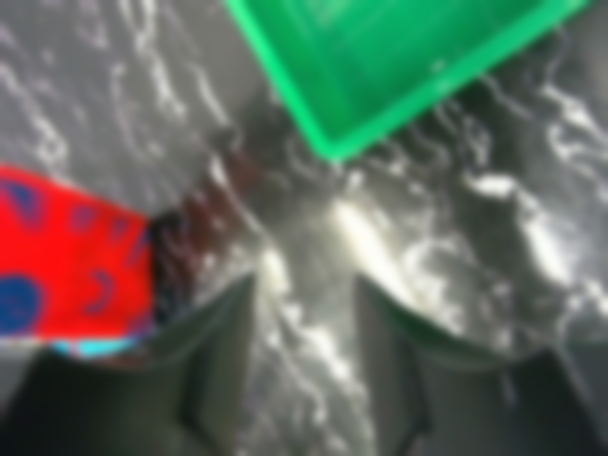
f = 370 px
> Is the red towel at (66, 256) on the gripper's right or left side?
Left
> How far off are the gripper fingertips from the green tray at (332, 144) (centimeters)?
11.5 centimeters
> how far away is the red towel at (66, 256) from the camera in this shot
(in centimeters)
31.4 centimeters
